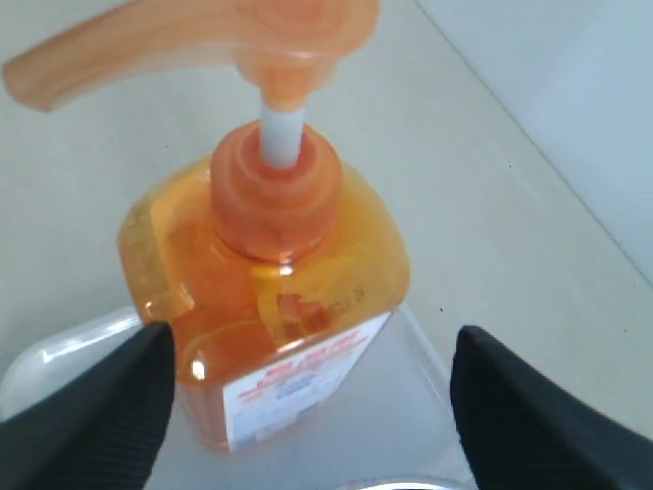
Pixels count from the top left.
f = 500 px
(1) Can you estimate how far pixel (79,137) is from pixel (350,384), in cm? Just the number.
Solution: 29
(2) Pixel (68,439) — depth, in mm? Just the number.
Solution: 71
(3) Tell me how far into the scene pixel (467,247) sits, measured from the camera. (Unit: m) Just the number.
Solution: 0.42
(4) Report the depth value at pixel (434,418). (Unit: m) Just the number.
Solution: 0.34
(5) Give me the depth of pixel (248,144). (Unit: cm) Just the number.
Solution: 12
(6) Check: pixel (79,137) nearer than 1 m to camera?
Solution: Yes.
